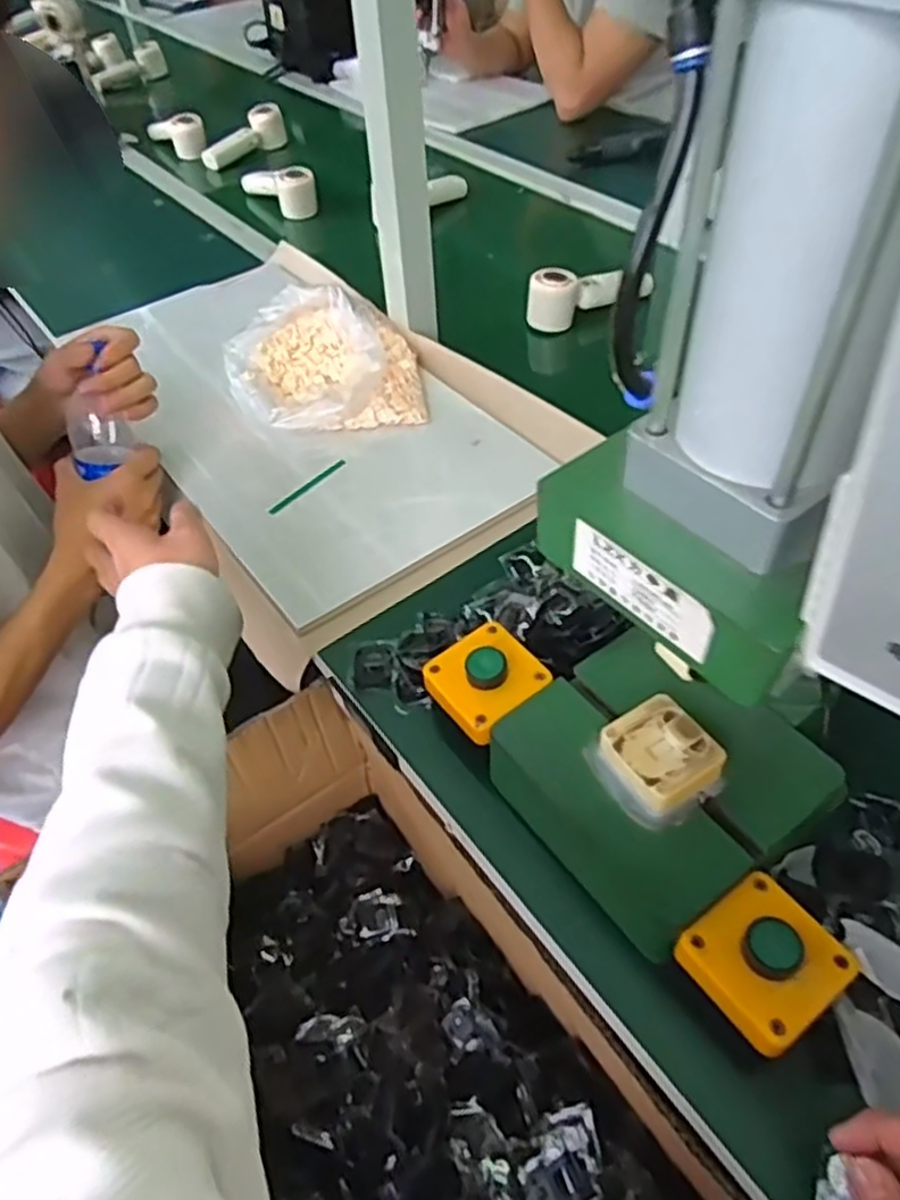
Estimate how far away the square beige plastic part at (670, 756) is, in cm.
47.1
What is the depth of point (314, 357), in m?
0.818
